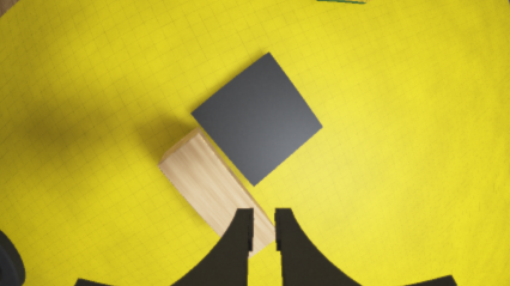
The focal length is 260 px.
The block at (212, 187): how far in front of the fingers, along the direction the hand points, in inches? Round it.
2 in

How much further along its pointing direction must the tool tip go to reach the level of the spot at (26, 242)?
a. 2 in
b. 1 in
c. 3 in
b.

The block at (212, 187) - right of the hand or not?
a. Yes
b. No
b.

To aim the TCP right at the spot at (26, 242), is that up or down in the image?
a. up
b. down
b.

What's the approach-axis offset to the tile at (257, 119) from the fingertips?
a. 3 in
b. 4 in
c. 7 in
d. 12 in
b.

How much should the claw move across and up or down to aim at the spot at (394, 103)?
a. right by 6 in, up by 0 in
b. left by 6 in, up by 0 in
a.

